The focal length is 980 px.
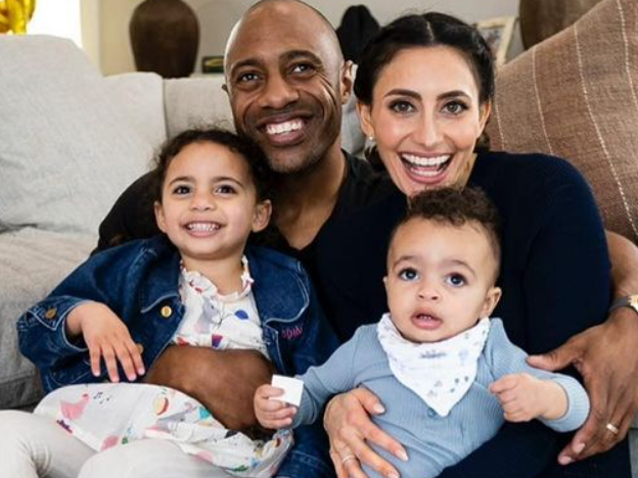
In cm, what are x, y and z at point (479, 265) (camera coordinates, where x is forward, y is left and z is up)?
(129, -21, -3)

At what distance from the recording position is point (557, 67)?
2205mm

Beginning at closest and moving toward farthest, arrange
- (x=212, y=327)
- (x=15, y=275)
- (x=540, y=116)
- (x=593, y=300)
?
(x=593, y=300), (x=212, y=327), (x=15, y=275), (x=540, y=116)

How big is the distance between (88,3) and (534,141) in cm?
281

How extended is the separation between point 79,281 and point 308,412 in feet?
1.47

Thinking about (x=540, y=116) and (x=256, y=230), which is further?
(x=540, y=116)

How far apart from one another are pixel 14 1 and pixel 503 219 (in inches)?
115

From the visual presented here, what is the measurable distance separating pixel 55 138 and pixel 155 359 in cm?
105

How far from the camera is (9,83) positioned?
7.80 feet

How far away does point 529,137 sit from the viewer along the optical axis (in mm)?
2187

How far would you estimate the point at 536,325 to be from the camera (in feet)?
4.22

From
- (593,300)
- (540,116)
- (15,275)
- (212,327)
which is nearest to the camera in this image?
(593,300)

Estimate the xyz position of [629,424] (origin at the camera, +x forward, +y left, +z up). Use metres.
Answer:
(1.28, -0.41, -0.24)

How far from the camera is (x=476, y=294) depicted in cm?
129

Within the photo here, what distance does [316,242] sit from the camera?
1727mm

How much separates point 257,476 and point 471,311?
43 cm

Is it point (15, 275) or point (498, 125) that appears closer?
point (15, 275)

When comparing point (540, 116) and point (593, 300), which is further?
point (540, 116)

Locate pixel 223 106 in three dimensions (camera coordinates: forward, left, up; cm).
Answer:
(280, 27, 38)

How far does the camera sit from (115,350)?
145cm

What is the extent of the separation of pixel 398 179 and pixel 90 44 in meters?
3.26

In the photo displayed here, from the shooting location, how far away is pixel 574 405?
3.93 ft

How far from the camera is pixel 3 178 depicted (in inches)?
90.8
